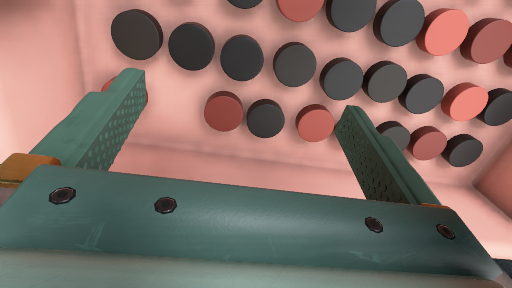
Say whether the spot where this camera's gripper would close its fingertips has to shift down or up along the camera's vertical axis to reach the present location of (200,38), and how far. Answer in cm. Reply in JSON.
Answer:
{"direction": "up", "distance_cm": 8.3}

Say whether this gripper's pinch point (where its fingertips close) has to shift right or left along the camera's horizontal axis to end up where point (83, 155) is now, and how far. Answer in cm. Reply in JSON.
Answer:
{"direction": "left", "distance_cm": 5.0}

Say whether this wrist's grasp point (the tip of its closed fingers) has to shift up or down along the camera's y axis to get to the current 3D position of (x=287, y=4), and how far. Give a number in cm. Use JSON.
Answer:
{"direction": "up", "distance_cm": 11.1}

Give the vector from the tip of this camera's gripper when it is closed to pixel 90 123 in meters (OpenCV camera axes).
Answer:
(-0.054, 0.016, -0.057)

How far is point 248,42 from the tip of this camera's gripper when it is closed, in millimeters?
145

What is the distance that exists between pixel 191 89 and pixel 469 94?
331 millimetres

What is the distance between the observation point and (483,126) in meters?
0.365

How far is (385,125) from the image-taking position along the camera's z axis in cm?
34.4

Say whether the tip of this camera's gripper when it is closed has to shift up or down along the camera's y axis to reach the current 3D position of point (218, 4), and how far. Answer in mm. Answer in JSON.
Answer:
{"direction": "up", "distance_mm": 117}

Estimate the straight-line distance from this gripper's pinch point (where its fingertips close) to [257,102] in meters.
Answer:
0.169

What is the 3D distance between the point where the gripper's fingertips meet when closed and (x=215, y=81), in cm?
16.9

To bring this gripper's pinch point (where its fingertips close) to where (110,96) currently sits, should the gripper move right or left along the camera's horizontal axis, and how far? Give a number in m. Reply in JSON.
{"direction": "left", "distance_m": 0.055}

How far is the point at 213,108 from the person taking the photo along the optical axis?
1.004 feet

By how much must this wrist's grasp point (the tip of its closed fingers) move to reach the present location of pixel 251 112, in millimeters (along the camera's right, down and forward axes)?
(-1, -14, 161)

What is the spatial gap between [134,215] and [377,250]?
0.054m

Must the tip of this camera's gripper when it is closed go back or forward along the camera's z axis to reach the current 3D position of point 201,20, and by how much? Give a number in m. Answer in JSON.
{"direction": "forward", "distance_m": 0.122}

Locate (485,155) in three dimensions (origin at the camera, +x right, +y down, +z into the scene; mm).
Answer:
(338, 17, 392)

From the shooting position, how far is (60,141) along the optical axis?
84 millimetres

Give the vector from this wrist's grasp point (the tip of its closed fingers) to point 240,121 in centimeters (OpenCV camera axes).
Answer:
(-1.4, -0.4, 16.6)

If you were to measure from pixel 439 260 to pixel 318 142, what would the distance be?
0.993 feet
